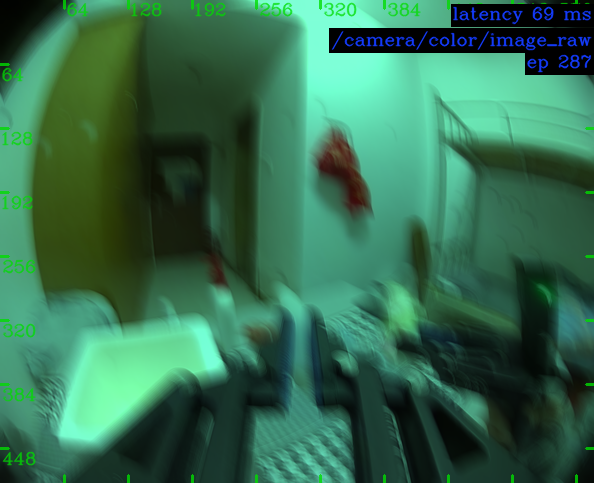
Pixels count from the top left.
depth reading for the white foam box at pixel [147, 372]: 0.23 m
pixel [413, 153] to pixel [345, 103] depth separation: 0.55 m
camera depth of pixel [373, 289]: 2.09 m
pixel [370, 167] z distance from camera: 1.72 m
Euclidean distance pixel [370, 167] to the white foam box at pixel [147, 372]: 1.92 m
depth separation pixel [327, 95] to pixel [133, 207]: 0.62 m
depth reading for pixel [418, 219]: 2.28 m
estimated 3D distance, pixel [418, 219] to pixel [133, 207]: 3.15 m
